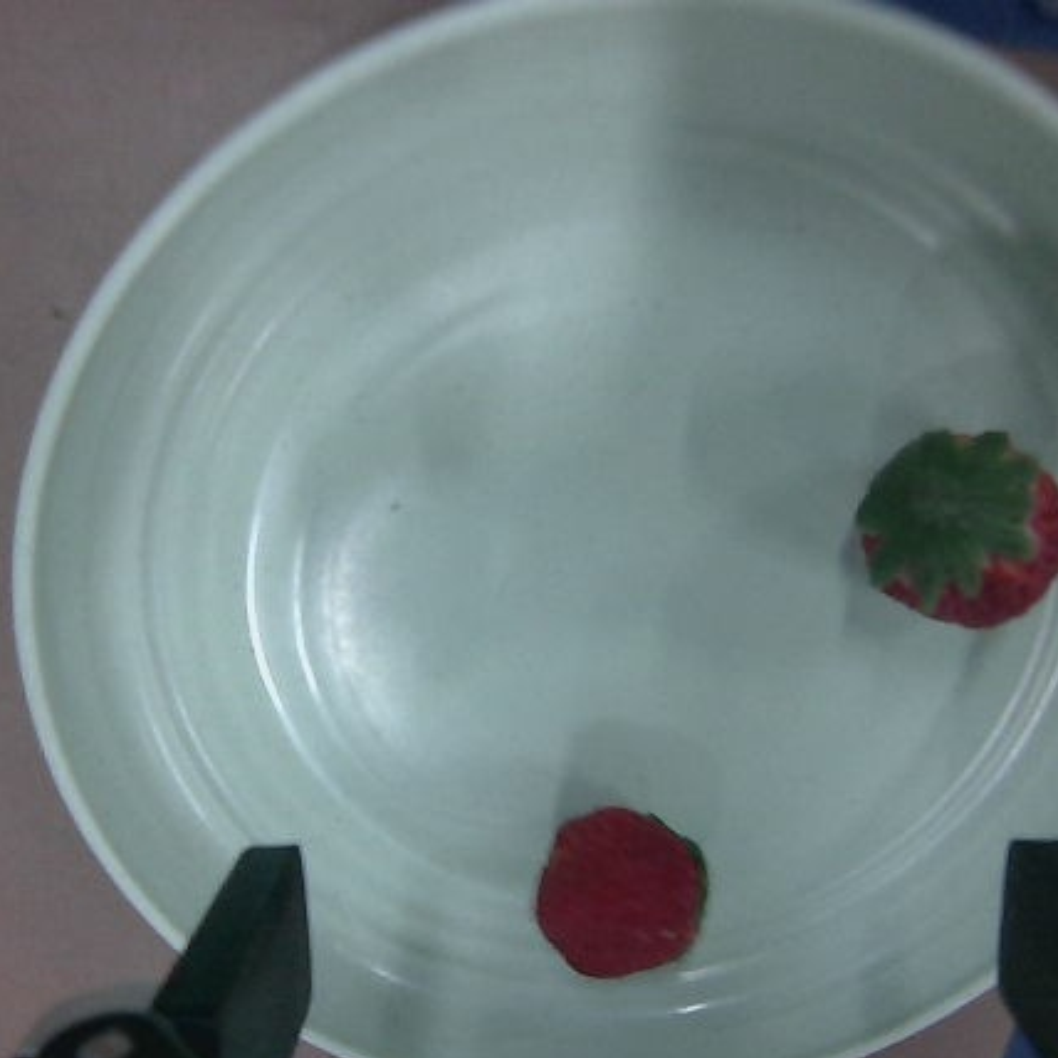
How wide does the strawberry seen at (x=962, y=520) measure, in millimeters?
Roughly 31 millimetres.
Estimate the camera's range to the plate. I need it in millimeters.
Its depth is about 188 millimetres.
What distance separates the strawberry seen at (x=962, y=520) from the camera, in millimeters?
It's roughly 175 millimetres from the lens.
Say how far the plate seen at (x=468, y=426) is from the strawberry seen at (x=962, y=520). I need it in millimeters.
approx 79 millimetres
